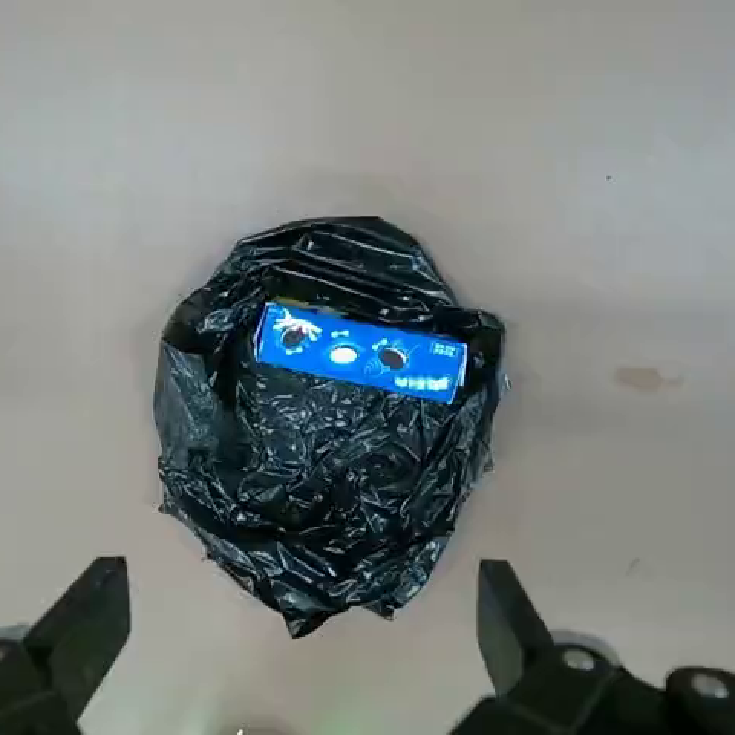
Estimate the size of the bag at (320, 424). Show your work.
Actual size ≈ 33.2 cm
Edges: (204, 546), (451, 289)
Size in the image = sqrt((451 - 204)^2 + (546 - 289)^2) = 356 px
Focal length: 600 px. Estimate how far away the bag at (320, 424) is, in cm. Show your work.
Distance = focal length * actual size / size in the image = 600 * 33.2 / 356 = 56.0 cm
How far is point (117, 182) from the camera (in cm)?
53.5
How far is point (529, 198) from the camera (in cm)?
53.4
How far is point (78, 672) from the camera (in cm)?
11.5
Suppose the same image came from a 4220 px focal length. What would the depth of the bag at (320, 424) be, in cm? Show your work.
Distance = focal length * actual size / size in the image = 4220 * 33.2 / 356 = 393.6 cm
